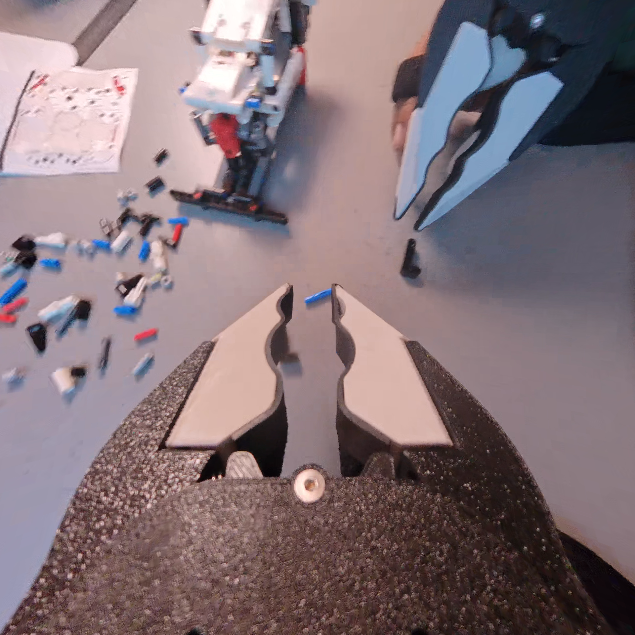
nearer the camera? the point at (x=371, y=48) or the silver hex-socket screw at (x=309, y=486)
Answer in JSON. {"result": "silver hex-socket screw at (x=309, y=486)"}
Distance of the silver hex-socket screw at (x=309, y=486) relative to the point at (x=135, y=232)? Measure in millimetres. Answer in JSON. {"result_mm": 255}
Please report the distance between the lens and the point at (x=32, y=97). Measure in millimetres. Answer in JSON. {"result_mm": 259}
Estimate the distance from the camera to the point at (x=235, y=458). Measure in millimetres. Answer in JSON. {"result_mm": 60}
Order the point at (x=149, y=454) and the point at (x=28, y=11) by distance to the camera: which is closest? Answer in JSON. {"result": "point at (x=149, y=454)"}
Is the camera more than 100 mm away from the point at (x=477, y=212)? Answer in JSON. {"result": true}
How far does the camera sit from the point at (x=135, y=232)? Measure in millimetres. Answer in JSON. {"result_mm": 227}
